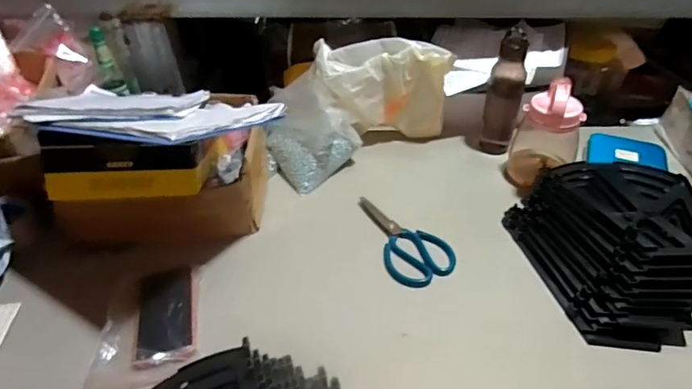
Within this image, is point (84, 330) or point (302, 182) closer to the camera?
point (84, 330)

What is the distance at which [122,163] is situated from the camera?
691mm

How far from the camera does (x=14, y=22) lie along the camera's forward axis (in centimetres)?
95.6

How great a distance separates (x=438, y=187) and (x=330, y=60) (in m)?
0.321

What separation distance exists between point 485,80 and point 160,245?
2.244 feet

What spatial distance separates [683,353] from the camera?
660mm

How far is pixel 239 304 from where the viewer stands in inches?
27.83

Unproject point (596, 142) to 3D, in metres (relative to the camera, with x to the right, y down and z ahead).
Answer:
(0.510, -0.106, 0.982)

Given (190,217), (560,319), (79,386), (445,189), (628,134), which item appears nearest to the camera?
(79,386)

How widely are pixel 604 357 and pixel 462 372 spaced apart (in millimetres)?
198

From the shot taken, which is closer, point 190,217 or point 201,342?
point 201,342

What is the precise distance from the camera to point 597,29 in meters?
1.169

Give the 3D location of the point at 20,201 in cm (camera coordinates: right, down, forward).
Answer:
(-53.7, 1.2, 82.5)

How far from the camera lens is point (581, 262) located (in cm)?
73.2

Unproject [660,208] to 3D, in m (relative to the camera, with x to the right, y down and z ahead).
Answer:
(0.498, 0.022, 0.763)

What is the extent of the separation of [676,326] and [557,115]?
1.169 ft

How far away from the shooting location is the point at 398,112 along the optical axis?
1003mm

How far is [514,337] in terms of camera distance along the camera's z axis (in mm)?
674

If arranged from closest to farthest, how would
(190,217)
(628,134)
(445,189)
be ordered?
1. (190,217)
2. (445,189)
3. (628,134)

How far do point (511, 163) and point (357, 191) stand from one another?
31.3cm

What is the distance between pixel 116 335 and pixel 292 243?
0.936 feet

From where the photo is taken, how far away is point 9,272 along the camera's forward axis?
2.470 ft

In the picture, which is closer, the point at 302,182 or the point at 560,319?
the point at 560,319
